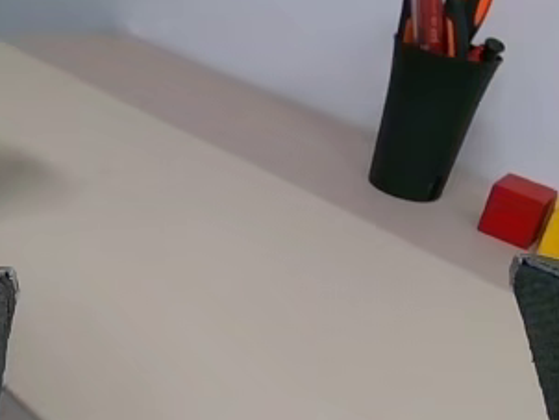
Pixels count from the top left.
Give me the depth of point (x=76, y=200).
45.3 centimetres.

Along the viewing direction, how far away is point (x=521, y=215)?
54.7 centimetres.

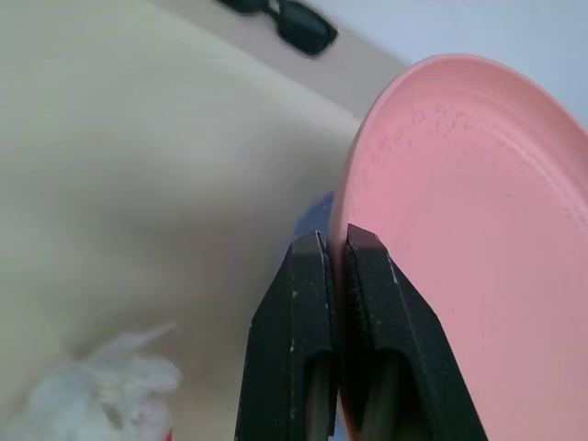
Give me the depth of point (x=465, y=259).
14.3 centimetres.

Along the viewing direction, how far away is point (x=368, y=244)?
7.9 centimetres.

